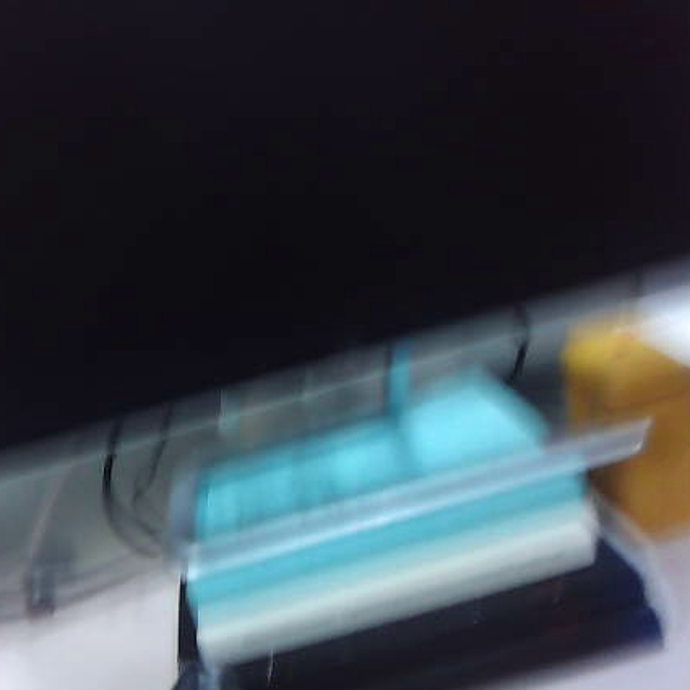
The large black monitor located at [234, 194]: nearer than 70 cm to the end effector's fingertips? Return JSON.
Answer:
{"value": true}
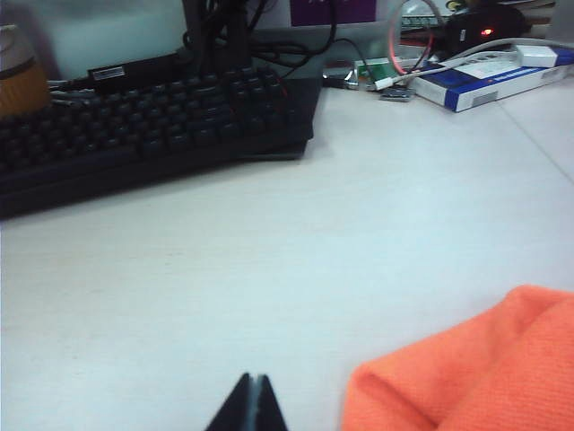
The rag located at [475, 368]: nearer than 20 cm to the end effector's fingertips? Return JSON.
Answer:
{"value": true}
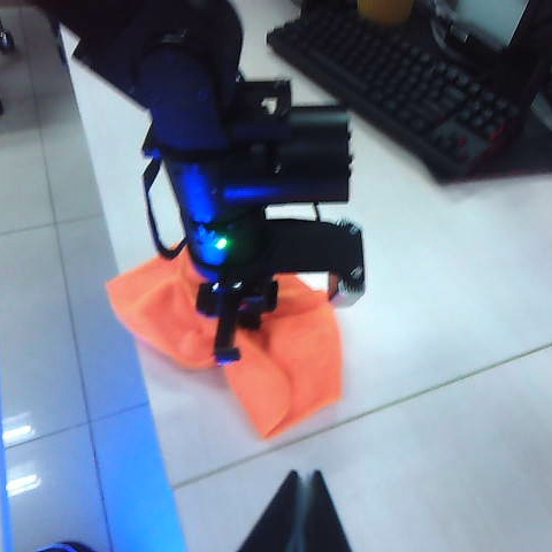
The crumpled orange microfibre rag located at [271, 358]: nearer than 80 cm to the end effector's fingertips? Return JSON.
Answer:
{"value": true}
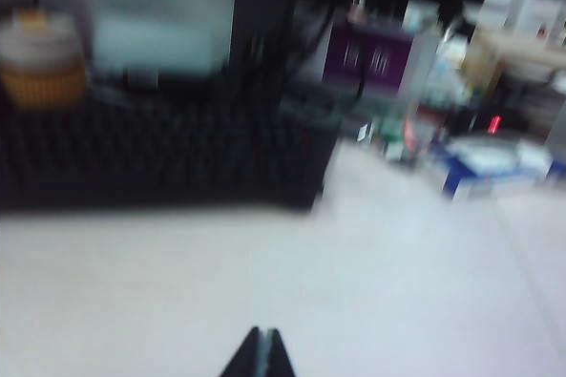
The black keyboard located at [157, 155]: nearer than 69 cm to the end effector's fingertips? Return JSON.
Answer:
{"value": true}
